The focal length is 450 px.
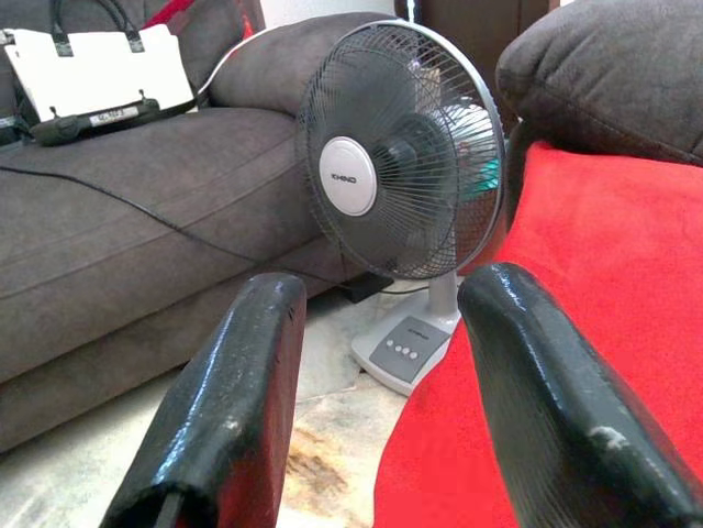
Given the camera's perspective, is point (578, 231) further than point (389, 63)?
No

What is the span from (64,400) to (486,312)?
2.598ft

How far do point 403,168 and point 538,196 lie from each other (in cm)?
21.1

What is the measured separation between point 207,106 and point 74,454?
0.785 meters

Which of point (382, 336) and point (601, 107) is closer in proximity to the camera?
point (601, 107)

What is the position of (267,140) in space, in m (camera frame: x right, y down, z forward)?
(-0.144, -0.204, 0.743)

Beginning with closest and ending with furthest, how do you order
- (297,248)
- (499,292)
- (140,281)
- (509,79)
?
(499,292), (509,79), (140,281), (297,248)

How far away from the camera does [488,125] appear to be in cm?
47.6

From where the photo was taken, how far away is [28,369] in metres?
0.626

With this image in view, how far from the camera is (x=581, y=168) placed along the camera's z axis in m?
0.345

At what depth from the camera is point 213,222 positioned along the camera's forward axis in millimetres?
690

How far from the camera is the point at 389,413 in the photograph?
73.2 centimetres

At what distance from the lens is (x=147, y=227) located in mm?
645

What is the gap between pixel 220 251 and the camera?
710 millimetres

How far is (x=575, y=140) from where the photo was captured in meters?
0.369

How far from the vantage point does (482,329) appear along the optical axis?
9.3cm

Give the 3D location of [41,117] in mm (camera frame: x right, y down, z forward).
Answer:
(-563, -262, 801)

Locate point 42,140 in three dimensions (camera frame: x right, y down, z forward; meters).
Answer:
(-0.506, -0.199, 0.722)

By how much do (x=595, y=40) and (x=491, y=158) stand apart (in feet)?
0.532

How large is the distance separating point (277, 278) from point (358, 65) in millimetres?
527

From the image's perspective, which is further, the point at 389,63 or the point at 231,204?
the point at 231,204

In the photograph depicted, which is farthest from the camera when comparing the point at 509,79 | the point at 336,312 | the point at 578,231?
the point at 336,312

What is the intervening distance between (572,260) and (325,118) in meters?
0.391
